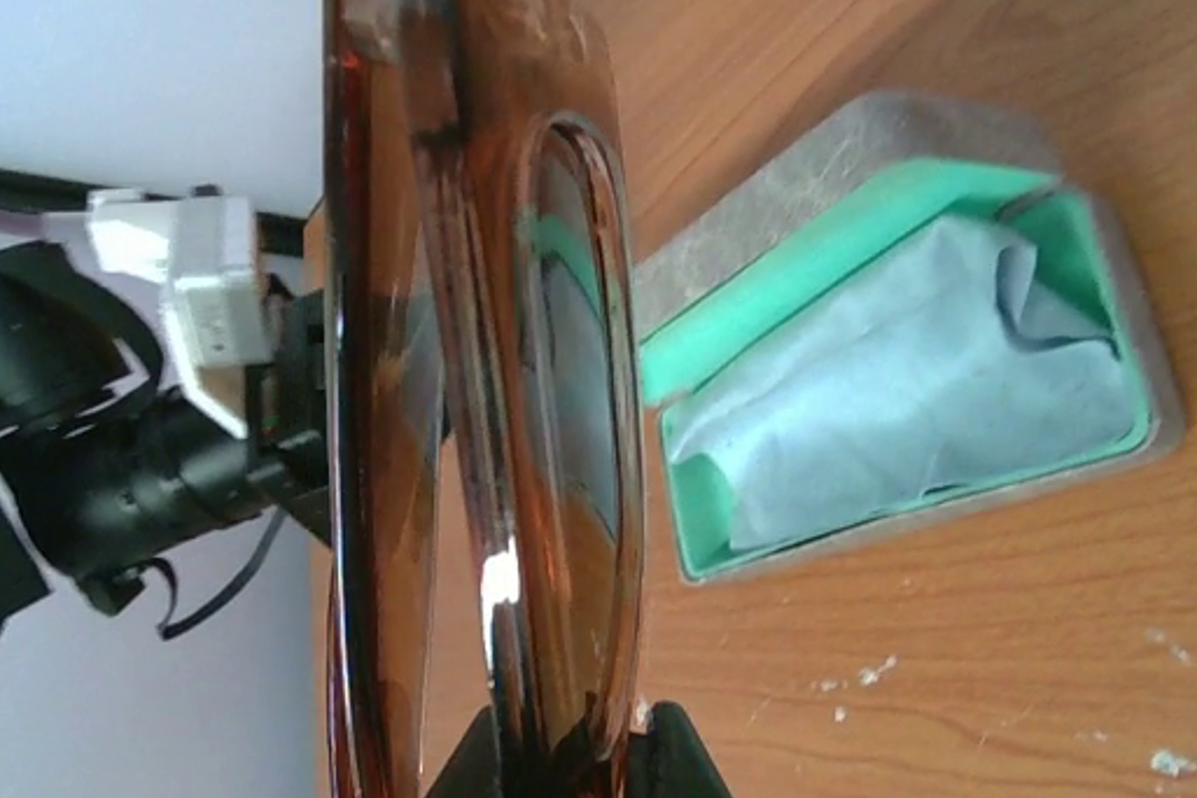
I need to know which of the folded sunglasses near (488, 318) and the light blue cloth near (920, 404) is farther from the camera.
The farther one is the light blue cloth.
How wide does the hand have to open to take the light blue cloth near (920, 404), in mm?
About 60 mm across.
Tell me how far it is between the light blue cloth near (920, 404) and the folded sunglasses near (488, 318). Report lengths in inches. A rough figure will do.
8 in
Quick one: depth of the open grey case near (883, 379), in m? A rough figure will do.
I'd estimate 0.25 m.
